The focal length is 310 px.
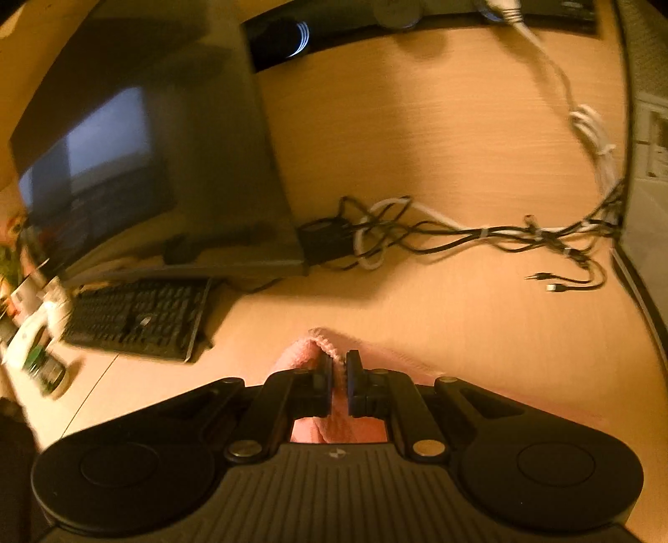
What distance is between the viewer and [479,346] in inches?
11.57

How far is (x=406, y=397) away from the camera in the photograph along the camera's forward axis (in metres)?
0.077

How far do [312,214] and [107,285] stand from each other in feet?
1.497

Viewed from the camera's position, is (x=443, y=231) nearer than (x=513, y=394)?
No

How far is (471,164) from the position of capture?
15.90 inches

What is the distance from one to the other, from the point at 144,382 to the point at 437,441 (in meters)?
0.450

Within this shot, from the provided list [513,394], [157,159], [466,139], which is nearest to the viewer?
[513,394]

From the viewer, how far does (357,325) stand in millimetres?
365

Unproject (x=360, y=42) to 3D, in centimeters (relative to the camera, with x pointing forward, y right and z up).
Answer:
(33.8, 3.3, 32.9)

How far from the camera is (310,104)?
41.4cm

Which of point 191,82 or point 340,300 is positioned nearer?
point 191,82

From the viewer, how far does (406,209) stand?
1.511ft

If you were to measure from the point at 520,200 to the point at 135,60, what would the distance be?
1.829 feet

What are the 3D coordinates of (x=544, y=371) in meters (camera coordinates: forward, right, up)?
(0.245, 0.201, -0.086)

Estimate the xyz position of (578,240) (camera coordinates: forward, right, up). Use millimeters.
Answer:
(352, 352, 60)

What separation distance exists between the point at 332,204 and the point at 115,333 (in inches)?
17.32

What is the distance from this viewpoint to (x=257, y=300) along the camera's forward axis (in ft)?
1.490

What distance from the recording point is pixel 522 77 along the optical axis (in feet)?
0.984

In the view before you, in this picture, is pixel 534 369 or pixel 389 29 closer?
pixel 534 369

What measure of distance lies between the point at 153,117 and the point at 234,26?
144 millimetres

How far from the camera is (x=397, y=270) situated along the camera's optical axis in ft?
1.387

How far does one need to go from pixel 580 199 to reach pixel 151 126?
1.968 feet

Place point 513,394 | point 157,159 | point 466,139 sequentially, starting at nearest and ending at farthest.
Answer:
point 513,394 < point 157,159 < point 466,139
